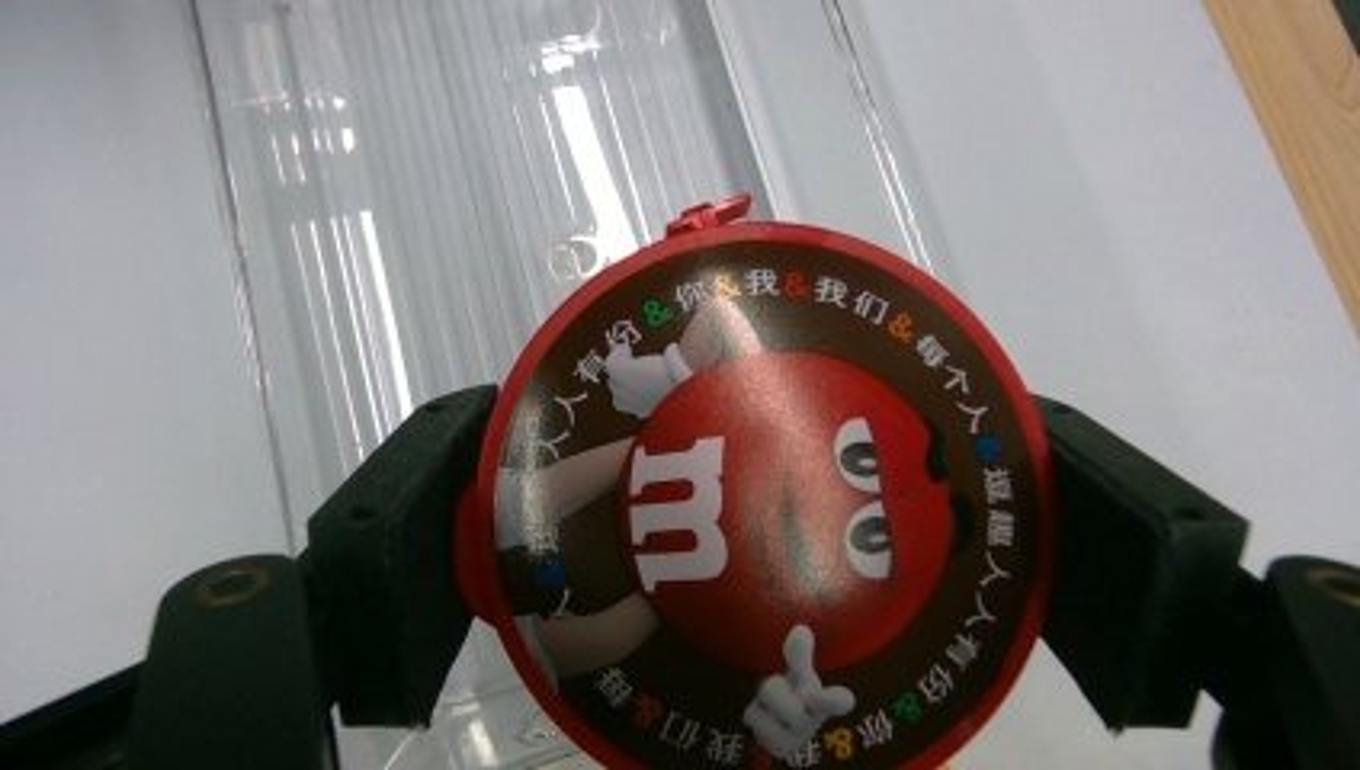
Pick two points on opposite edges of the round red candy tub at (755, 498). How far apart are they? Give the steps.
Actual size ≈ 6.3 cm
Edges: (476, 482), (1047, 482)
Apparent size = 1047 - 476 = 571 px
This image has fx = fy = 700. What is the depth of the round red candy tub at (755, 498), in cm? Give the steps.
Depth = focal length · actual size / apparent size = 700 · 6.3 / 571 = 7.7 cm
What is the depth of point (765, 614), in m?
0.076
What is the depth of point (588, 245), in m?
0.238
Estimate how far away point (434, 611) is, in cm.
7.4
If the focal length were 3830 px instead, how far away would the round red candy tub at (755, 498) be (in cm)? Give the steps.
Depth = focal length · actual size / apparent size = 3830 · 6.3 / 571 = 42.3 cm
